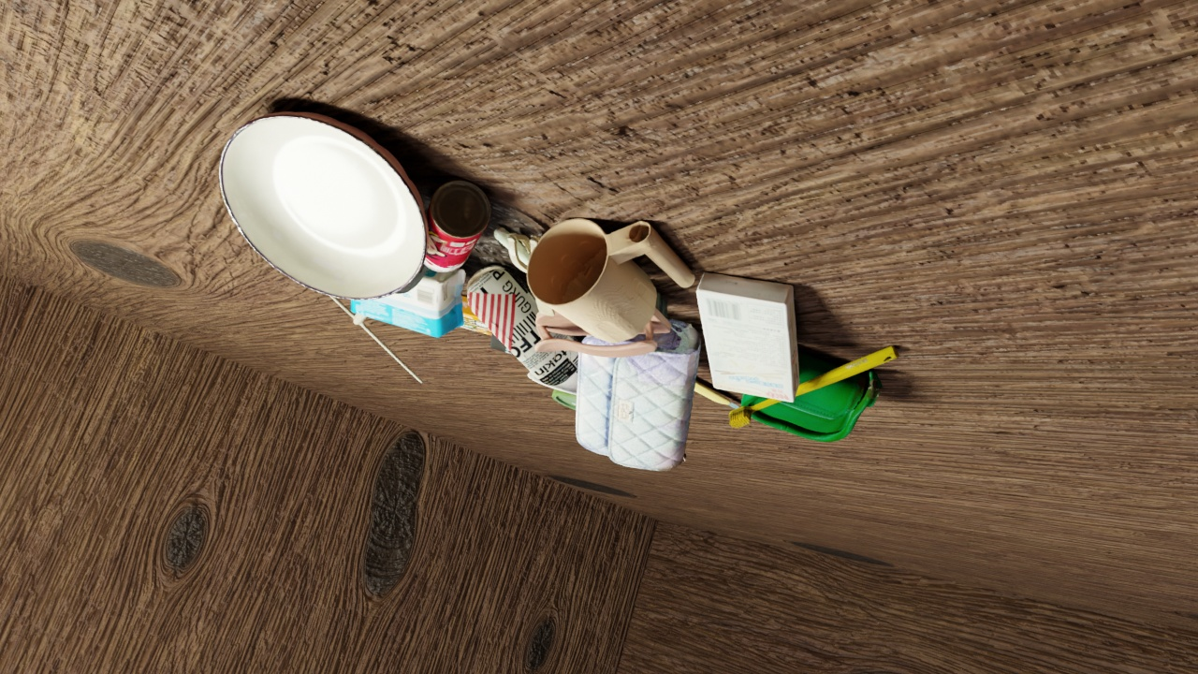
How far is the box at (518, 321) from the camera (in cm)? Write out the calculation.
Edge pixels: (469, 279), (576, 383)
True size parallel to the image plane ≈ 17.3 cm
Apparent size = √((576 − 469)² + (383 − 279)²) = 149 px
Focal length ≈ 860 px
Depth = focal length × true size ÷ apparent size = 860 × 17.3 ÷ 149 = 99.9 cm
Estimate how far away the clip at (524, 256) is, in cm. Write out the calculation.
Edge pixels: (516, 233), (551, 314)
True size parallel to the image plane ≈ 8.9 cm
Apparent size = √((551 − 516)² + (314 − 233)²) = 88 px
Depth = focal length × true size ÷ apparent size = 860 × 8.9 ÷ 88 = 87.0 cm
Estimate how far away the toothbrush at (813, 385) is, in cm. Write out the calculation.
Edge pixels: (729, 422), (899, 351)
True size parallel to the image plane ≈ 18.8 cm
Apparent size = √((899 − 729)² + (422 − 351)²) = 184 px
Depth = focal length × true size ÷ apparent size = 860 × 18.8 ÷ 184 = 87.9 cm
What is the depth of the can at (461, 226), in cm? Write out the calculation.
Edge pixels: (455, 180), (455, 270)
True size parallel to the image plane ≈ 8.5 cm
Apparent size = 270 − 180 = 90 px
Depth = focal length × true size ÷ apparent size = 860 × 8.5 ÷ 90 = 81.2 cm
